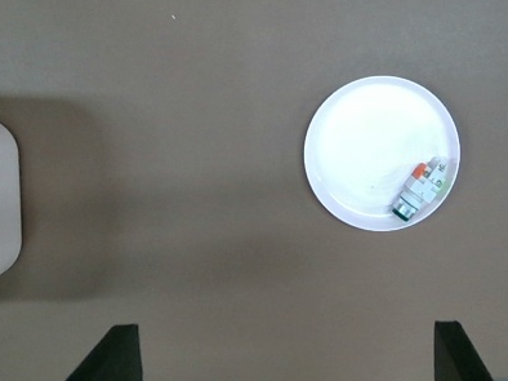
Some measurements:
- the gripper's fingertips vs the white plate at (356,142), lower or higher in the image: lower
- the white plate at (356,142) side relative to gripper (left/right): right
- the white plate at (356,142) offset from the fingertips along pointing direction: 0.444 metres
